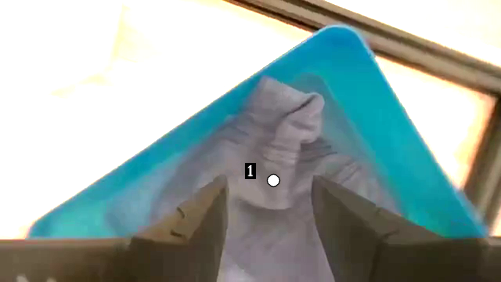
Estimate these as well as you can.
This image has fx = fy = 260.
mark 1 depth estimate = 8.5 inches
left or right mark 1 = Right
